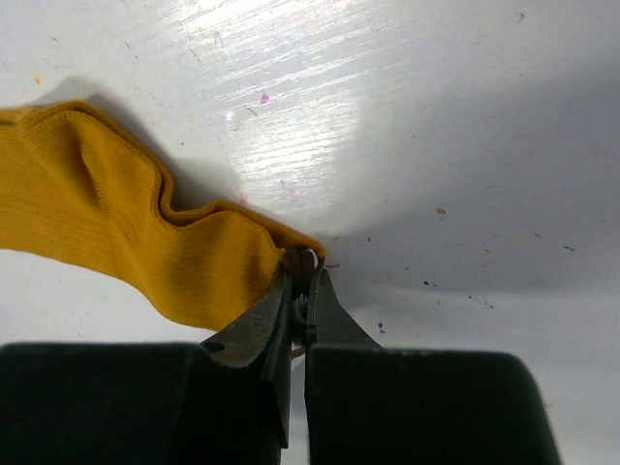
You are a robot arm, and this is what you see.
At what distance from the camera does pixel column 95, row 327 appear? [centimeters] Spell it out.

twenty-five centimetres

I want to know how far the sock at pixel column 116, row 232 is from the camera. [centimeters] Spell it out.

seventeen centimetres

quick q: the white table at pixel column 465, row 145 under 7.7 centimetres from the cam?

no

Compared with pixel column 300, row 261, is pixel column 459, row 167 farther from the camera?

no

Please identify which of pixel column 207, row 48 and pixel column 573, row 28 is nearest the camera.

pixel column 573, row 28

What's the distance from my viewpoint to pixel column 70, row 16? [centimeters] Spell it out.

thirteen centimetres

